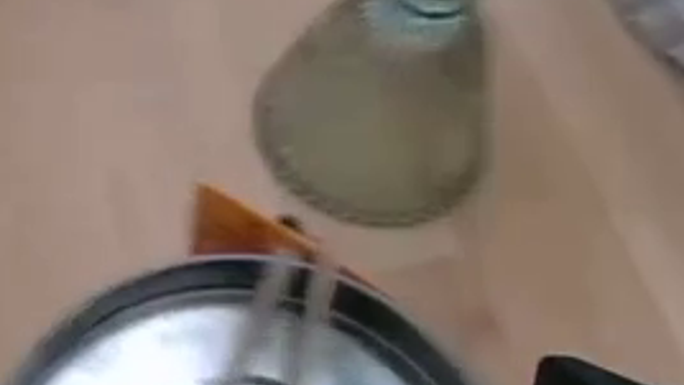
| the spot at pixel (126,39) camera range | 25.8 cm |
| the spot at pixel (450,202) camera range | 24.9 cm |
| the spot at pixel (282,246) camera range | 12.6 cm |
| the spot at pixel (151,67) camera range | 25.4 cm |
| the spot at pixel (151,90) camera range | 24.9 cm |
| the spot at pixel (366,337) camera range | 12.5 cm |
